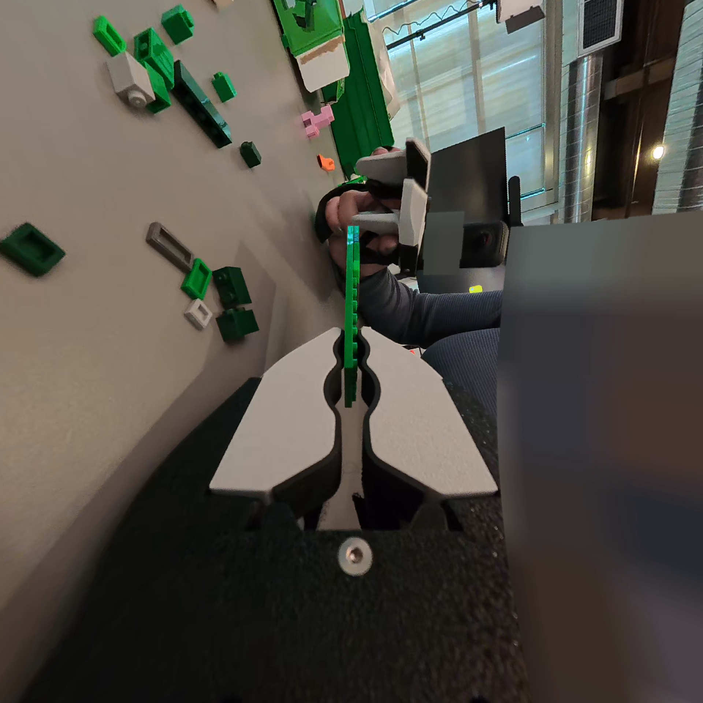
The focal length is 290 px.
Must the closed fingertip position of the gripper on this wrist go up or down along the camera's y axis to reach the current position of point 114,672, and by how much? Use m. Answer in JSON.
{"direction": "down", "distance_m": 0.050}

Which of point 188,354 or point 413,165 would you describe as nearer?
point 188,354

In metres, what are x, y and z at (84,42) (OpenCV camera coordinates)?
(-0.079, -0.092, 0.088)

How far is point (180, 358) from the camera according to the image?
0.311 feet

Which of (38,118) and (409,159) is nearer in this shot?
(38,118)

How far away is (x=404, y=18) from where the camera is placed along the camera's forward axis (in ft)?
10.70

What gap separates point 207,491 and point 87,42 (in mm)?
135

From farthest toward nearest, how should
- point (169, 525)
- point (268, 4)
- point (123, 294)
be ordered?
point (268, 4), point (123, 294), point (169, 525)

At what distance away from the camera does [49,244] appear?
63mm

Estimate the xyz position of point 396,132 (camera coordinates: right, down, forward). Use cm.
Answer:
(57.1, -278.4, 375.3)

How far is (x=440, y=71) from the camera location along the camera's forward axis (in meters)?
3.43

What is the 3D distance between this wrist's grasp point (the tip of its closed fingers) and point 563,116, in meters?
4.36

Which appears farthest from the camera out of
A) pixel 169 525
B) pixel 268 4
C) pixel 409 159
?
pixel 268 4

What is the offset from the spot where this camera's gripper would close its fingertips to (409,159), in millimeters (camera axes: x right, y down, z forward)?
(39, -122, 57)

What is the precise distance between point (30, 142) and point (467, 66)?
190.59 inches

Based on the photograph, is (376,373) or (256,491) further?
(376,373)

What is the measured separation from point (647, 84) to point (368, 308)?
157.70 inches

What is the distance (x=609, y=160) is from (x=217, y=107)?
461.8cm

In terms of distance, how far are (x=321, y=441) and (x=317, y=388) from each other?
0.02 m

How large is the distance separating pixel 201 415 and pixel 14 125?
0.270 ft

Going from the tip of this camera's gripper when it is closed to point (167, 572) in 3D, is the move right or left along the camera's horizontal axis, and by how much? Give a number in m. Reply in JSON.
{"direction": "left", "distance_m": 0.032}

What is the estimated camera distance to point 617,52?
2.80 metres

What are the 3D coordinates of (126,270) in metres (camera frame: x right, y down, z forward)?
(-0.064, -0.023, 0.083)

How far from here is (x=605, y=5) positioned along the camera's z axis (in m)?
2.43

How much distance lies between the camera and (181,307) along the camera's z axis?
3.96 inches

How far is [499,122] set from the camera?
3623 mm

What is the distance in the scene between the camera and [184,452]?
0.234 feet
